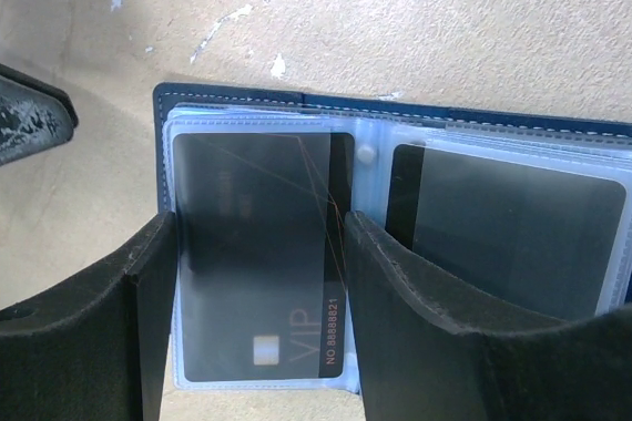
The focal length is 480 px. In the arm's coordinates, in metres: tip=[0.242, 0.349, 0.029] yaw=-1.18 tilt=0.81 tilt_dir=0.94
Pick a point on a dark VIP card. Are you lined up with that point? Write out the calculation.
Dark VIP card: at (263, 183)
Where the gripper would land if it went straight down: (262, 221)
Gap right in the picture ~ 0.002 m
Gap up in the picture ~ 0.013 m
Picture right, in the arm's axes = (cos(yaw), sin(yaw)) = (cos(-1.18), sin(-1.18)) = (0.381, -0.925)
Picture up, in the arm's axes = (-sin(yaw), cos(yaw)) = (0.925, 0.381)
Move = gap right * picture right + gap up * picture up = 0.002 * (0.381, -0.925) + 0.013 * (0.925, 0.381) = (0.013, 0.003) m
New position = tip + move = (0.242, 0.349) + (0.013, 0.003) = (0.255, 0.352) m
Distance to move = sqrt(0.013**2 + 0.003**2) = 0.013 m
Lined up (within 0.02 m)? 0.013 < 0.02, so yes
